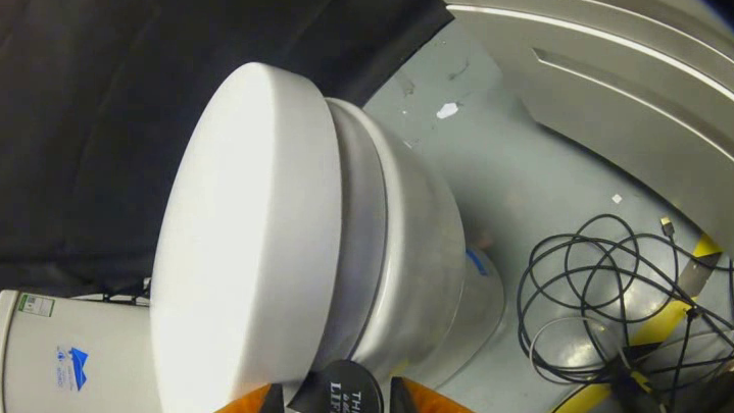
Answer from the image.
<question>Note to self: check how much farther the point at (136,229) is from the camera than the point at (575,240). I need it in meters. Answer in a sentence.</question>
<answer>How much farther the point at (136,229) is than the point at (575,240) from the camera: 0.491 m.</answer>
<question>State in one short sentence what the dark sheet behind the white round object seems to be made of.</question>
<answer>It seems to be made of black fabric or flexible plastic sheeting.</answer>
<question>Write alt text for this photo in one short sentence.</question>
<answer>A large white and silver rounded object stands on a grey floor near a tangle of black cables.</answer>
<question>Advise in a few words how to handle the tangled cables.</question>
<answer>Lift gently and untangle without yanking.</answer>
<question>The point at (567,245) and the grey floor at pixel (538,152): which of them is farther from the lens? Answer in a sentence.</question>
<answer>Between the point at (567,245) and the grey floor at pixel (538,152), the one lying at greater depth is the grey floor at pixel (538,152).</answer>
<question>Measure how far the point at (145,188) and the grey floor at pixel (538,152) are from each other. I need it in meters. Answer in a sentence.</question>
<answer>A straight line from the point at (145,188) to the grey floor at pixel (538,152) would be 0.947 m long.</answer>
